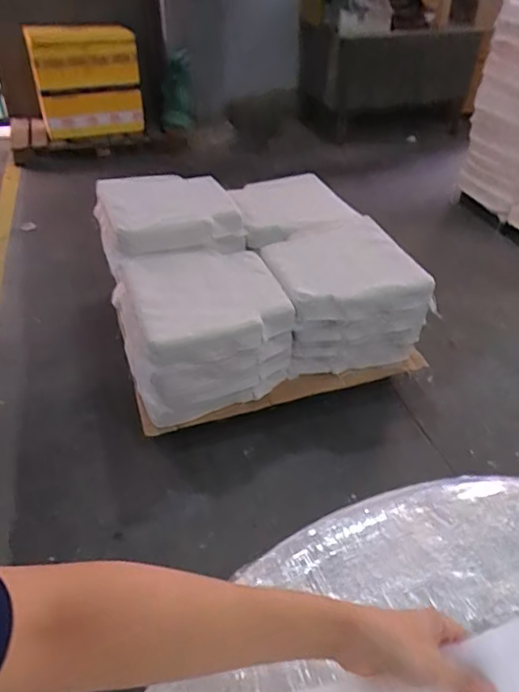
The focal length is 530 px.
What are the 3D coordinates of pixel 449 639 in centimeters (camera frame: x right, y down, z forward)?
(16.9, 26.1, 47.2)

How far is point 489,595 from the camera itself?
691 mm

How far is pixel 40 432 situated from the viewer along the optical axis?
196.7cm

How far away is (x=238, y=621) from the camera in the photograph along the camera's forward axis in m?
0.404

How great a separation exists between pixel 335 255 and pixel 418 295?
31.5cm

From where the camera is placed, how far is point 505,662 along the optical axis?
0.460 m

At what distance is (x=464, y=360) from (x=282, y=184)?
1113mm

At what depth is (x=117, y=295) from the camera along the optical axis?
1950 mm

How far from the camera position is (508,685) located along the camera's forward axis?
450 millimetres

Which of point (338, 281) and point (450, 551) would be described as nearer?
point (450, 551)

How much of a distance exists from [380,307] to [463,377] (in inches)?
22.00

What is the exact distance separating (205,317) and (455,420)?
1.080 metres

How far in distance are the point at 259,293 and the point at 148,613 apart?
1404 mm

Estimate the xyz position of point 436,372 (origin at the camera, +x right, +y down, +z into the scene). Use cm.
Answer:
(71.1, 10.5, 212.4)

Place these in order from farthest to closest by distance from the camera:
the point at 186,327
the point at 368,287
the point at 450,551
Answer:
the point at 368,287, the point at 186,327, the point at 450,551

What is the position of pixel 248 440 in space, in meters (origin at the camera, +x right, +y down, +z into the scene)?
(-0.039, 0.335, 1.886)

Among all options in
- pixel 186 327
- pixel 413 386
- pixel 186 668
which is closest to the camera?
pixel 186 668

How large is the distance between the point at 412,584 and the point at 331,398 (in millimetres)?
1249

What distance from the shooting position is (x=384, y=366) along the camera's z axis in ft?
6.355

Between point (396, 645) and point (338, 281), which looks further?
point (338, 281)

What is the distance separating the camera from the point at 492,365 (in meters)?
2.132

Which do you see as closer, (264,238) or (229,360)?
(229,360)

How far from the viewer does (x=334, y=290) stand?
181.3 cm
